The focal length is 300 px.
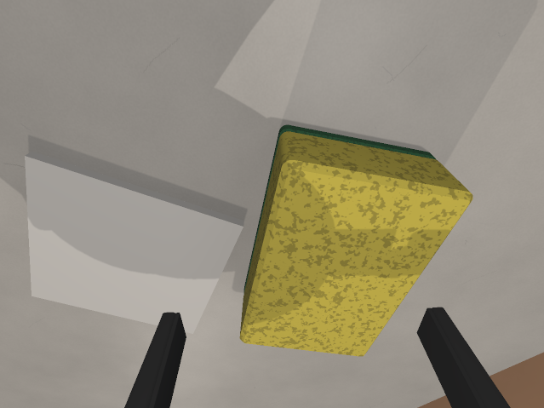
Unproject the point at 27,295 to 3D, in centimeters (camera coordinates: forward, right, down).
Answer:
(17.3, -14.1, 5.3)

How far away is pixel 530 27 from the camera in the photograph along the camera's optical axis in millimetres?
100

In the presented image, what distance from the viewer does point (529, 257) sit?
158 millimetres

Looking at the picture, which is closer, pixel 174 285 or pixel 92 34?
pixel 92 34

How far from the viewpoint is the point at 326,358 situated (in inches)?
8.31

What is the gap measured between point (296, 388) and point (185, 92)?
230 millimetres

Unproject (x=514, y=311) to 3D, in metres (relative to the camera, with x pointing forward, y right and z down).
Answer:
(0.183, 0.145, 0.064)

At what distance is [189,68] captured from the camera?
10.6cm

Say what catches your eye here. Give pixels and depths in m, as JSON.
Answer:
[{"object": "tile", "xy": [121, 244], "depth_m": 0.145}, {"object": "sponge", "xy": [342, 239], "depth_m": 0.106}]

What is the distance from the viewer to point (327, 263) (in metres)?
0.113

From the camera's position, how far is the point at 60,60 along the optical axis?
10.4 centimetres

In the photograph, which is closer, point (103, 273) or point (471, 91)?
point (471, 91)

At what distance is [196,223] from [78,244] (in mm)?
60

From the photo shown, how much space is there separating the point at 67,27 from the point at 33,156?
53 mm

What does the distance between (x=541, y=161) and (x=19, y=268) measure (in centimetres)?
25.5

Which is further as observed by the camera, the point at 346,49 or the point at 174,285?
the point at 174,285

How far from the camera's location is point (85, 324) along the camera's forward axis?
0.618 feet

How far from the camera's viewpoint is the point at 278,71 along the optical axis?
10.7cm
